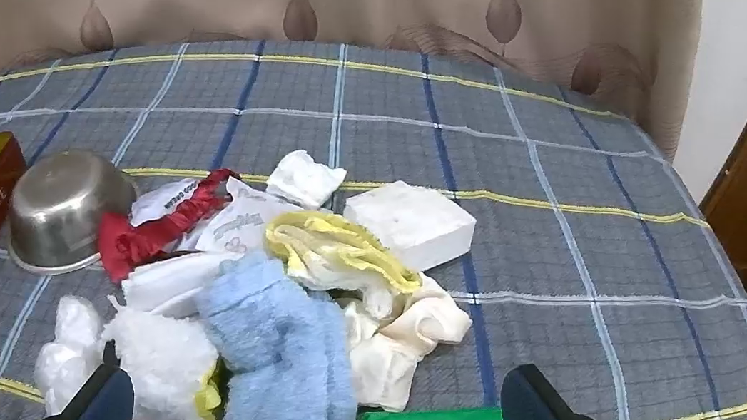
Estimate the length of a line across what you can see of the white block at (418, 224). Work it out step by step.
Physical size ~ 7.8 cm
Endpoints: (374, 189), (458, 256)
Size in pixels = sqrt((458 - 374)**2 + (256 - 189)**2) = 107 px
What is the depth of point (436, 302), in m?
0.246
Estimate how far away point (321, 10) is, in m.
0.497
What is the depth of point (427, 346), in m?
0.238
